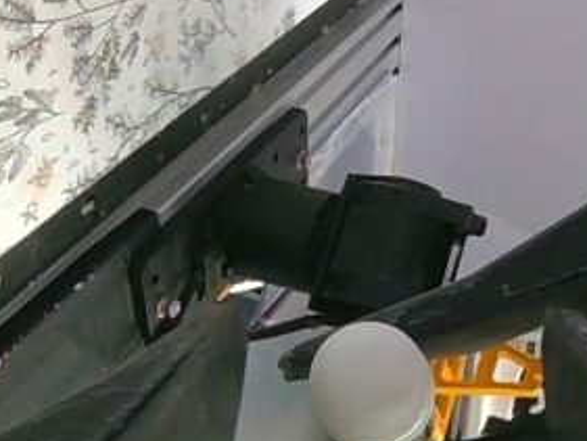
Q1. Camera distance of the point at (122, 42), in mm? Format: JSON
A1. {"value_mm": 425}

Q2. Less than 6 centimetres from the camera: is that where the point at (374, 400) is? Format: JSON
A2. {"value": false}

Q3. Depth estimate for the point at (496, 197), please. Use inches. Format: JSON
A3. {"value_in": 33.2}

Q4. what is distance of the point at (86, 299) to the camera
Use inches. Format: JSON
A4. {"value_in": 17.4}

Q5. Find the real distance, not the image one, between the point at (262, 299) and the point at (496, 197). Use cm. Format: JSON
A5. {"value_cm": 32.3}

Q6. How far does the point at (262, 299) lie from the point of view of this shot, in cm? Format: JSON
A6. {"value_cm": 61.4}

